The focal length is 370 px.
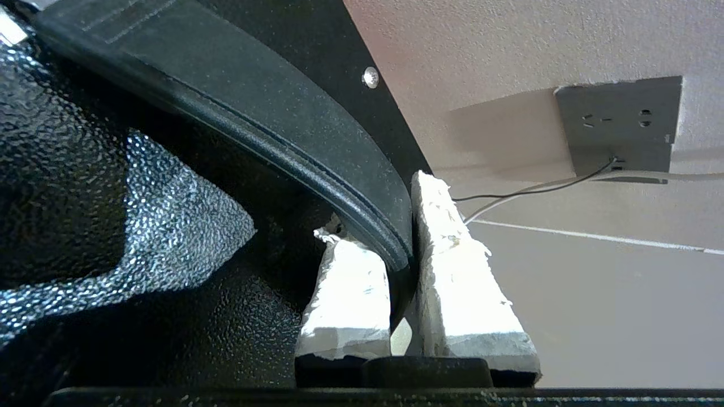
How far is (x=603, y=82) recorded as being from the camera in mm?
299
